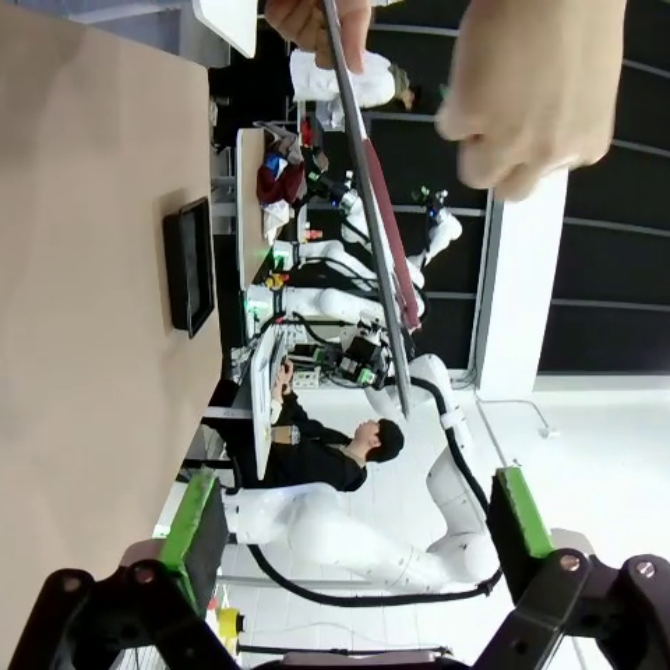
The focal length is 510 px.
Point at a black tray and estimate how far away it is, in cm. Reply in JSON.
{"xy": [186, 229], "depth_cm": 69.0}
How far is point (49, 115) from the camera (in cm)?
32.2
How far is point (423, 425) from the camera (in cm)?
492.8
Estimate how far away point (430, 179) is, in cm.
466.5
